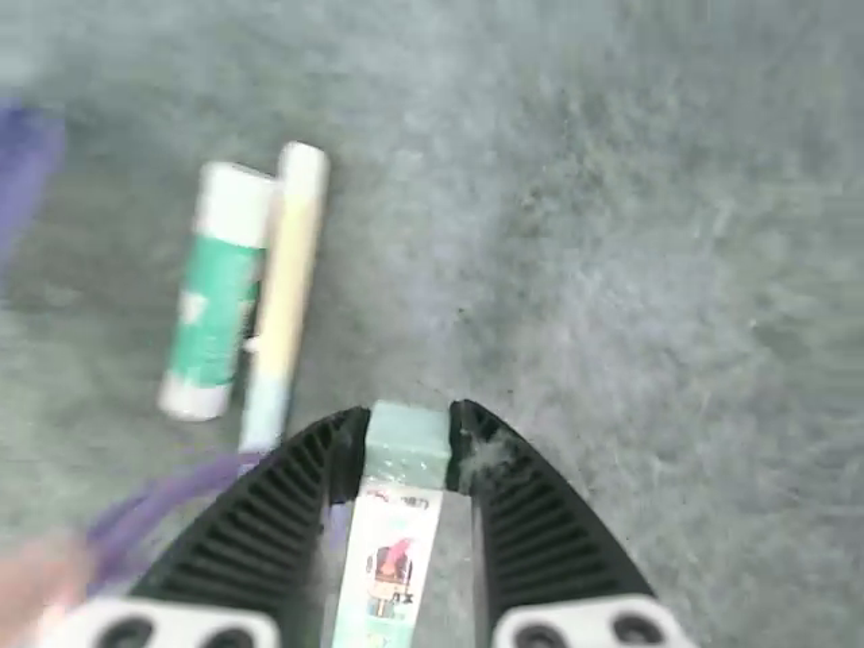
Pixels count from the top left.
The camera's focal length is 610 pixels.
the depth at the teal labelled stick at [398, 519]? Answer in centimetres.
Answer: Approximately 12.4 centimetres.
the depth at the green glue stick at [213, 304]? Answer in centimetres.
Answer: Approximately 18.4 centimetres.
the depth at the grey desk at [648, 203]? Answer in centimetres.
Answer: Approximately 17.8 centimetres.
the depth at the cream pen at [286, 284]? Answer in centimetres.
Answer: Approximately 18.9 centimetres.
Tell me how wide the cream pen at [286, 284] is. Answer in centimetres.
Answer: I'd estimate 1.4 centimetres.
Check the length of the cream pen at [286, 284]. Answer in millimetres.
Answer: I'd put the cream pen at [286, 284] at 101 millimetres.
